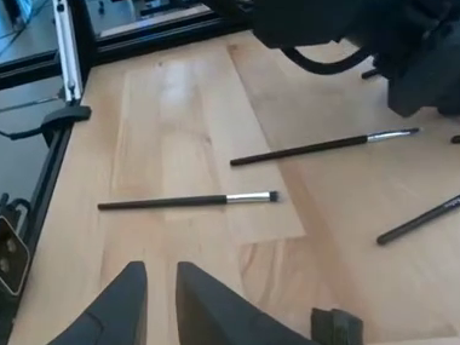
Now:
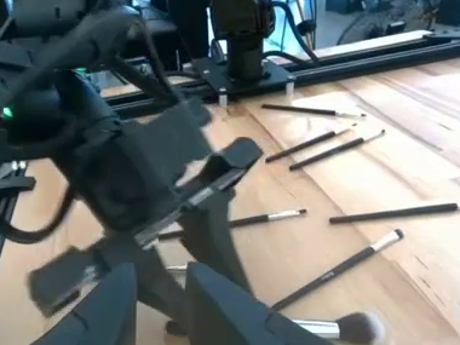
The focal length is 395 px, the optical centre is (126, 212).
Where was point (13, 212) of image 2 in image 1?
[68, 143]
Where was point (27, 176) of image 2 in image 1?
[82, 106]
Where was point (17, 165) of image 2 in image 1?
[71, 96]
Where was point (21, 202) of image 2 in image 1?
[75, 133]
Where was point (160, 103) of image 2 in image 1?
[229, 21]
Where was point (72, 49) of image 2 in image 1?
out of view
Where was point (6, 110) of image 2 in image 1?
out of view
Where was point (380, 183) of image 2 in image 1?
out of view
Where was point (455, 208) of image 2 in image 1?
out of view
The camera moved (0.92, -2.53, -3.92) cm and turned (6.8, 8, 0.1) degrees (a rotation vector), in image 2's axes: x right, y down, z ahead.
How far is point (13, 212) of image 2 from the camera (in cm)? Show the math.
Same point in image 1: (68, 143)
Lens distortion: small
With the camera's turn undone = (68, 143) rotated by (-6.8, -8, -0.1) degrees = (11, 189)
Parallax in y = 189 - 212 = -23 px
Pixels from centre = 189 - 212 = -23 px
Depth = (focal length · move down - pixels from centre · move ahead) / parallax = (395 · (-2.53) - (-23) · (-3.92)) / (-23) = (-999.35 - 90.16) / (-23) = -1089.51 / (-23) = 47.4 cm
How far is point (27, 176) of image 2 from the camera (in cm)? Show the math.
Same point in image 1: (82, 106)
Lens distortion: small
With the camera's turn undone = (82, 106) rotated by (-6.8, -8, -0.1) degrees = (27, 153)
Parallax in y = 153 - 176 = -23 px
Pixels from centre = 153 - 212 = -59 px
Depth = (focal length · move down - pixels from centre · move ahead) / parallax = (395 · (-2.53) - (-59) · (-3.92)) / (-23) = (-999.35 - 231.28) / (-23) = -1230.63 / (-23) = 53.5 cm
